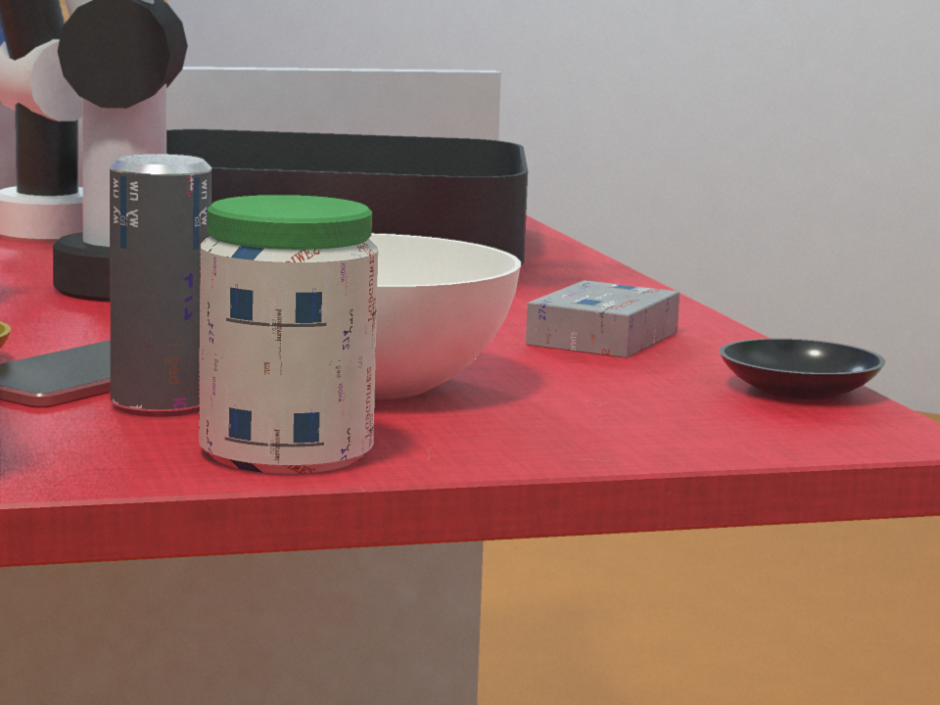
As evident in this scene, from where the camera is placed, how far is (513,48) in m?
4.179

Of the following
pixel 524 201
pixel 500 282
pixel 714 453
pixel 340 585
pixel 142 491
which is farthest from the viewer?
pixel 340 585

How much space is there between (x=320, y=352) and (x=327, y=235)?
5.6 centimetres

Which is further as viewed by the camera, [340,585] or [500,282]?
[340,585]

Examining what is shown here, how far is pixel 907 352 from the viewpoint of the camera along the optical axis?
3886 millimetres

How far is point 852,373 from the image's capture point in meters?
1.161

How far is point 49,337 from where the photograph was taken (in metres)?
1.275

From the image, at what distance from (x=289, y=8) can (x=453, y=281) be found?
3.290 m

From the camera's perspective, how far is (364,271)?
3.245ft

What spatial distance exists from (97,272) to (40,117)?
26.8 cm

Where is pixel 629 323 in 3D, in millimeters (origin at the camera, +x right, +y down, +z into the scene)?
(98, -18, 1269)

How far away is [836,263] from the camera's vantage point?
3924 mm

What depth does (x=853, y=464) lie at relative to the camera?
104.8 centimetres

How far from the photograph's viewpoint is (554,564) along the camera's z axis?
291.7 cm

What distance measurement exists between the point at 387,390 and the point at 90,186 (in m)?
0.365

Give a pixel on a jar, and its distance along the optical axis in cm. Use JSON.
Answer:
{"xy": [287, 333], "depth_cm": 97.3}

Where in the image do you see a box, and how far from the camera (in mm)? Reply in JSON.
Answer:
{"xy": [602, 318], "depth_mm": 1275}

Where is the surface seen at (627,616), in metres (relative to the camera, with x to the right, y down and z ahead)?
(0.207, 0.348, 2.714)
